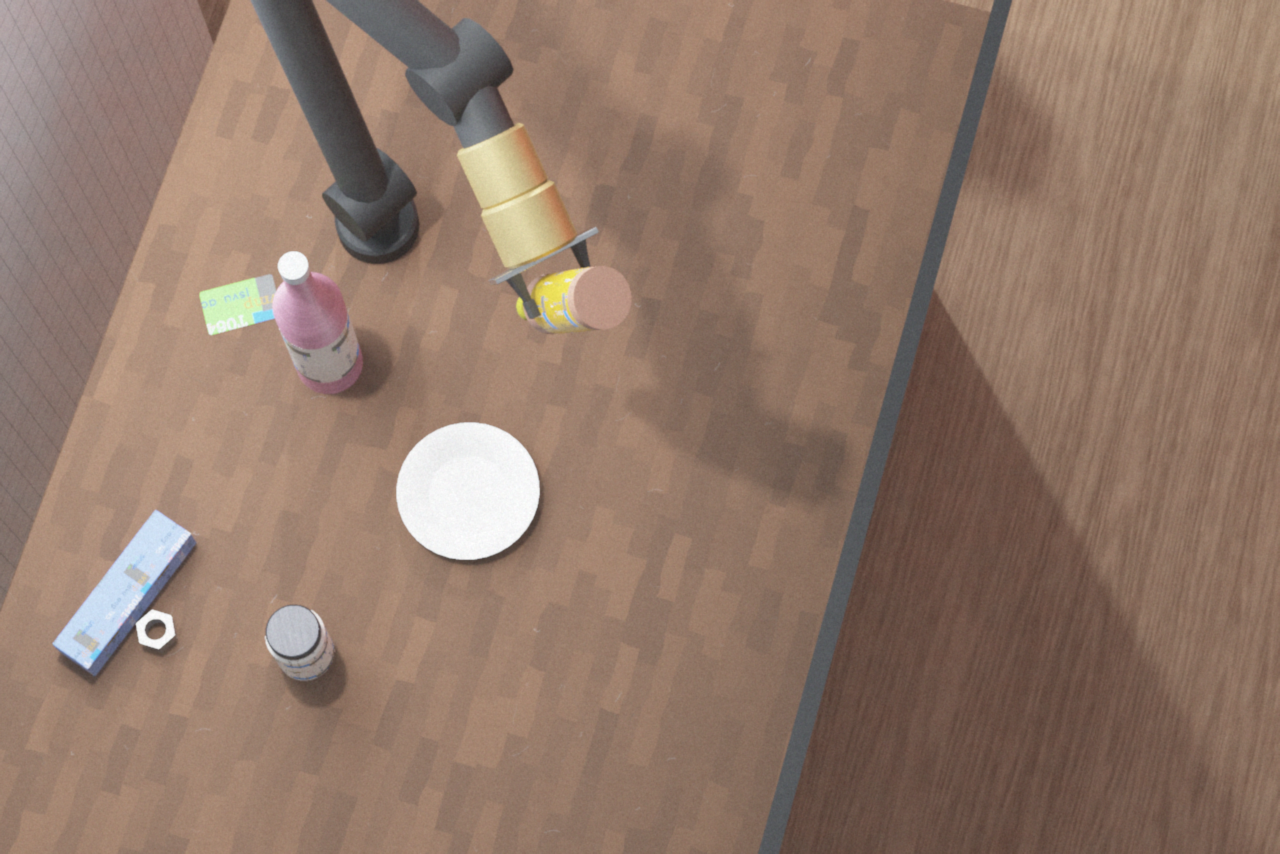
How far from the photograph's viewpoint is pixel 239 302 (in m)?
2.949

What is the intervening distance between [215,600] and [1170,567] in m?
1.579

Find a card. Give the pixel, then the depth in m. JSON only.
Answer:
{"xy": [239, 304], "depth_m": 2.948}

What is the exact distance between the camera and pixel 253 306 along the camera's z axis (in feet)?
9.670

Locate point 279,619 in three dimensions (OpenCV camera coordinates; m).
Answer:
(-0.384, 0.205, 2.723)

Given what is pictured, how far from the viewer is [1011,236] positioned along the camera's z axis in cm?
396.1

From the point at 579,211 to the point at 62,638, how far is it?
2.501 feet

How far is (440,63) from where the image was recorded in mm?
2480

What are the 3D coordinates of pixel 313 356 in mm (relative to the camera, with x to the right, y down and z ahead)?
(-356, -77, 2793)

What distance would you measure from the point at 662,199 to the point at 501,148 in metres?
0.510

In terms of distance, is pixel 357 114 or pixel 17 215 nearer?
pixel 357 114

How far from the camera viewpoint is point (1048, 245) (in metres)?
3.956

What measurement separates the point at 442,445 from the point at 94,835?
570 millimetres

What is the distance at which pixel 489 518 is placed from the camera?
2863 mm

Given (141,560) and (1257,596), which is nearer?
(141,560)

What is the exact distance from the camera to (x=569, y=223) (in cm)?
253.8

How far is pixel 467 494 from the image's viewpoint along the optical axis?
2871 millimetres

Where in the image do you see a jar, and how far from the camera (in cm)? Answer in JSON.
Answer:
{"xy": [299, 642], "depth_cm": 271.5}

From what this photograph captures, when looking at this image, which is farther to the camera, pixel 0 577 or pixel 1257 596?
pixel 1257 596
